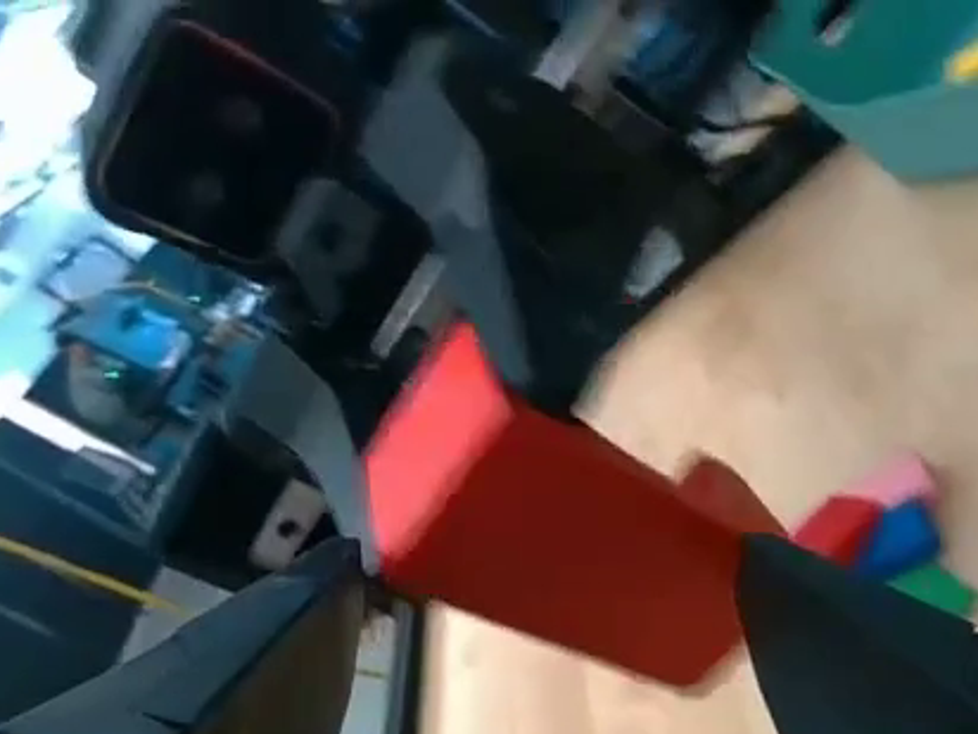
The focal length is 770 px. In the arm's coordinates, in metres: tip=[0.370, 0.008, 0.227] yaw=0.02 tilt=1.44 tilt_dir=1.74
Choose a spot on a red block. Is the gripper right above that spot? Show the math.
Red block: pixel (540, 533)
Where the gripper would land: (561, 569)
Offset right in the image: about 0.004 m
Offset up in the image: about -0.003 m
Image right, in the arm's axes = (cos(yaw), sin(yaw)) = (cos(0.02), sin(0.02)) = (1.000, 0.020)
Image up, in the arm's axes = (-sin(yaw), cos(yaw)) = (-0.020, 1.000)
Move = offset right * image right + offset up * image up = 0.004 * (1.000, 0.020) + (-0.003) * (-0.020, 1.000) = (0.004, -0.003) m
Target = tip + move = (0.370, 0.008) + (0.004, -0.003) = (0.374, 0.005) m
Distance to move = sqrt(0.004^2 + (-0.003)^2) = 0.005 m
Lined up (within 0.02 m)? 0.005 < 0.02, so yes
